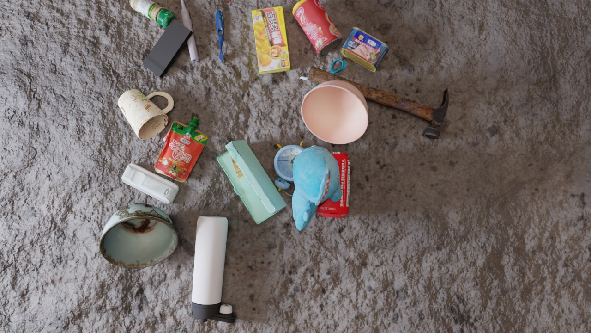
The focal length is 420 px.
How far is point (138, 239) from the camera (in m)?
0.888
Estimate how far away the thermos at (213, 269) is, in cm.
94.8
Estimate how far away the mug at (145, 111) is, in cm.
98.8
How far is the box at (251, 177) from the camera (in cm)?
96.8
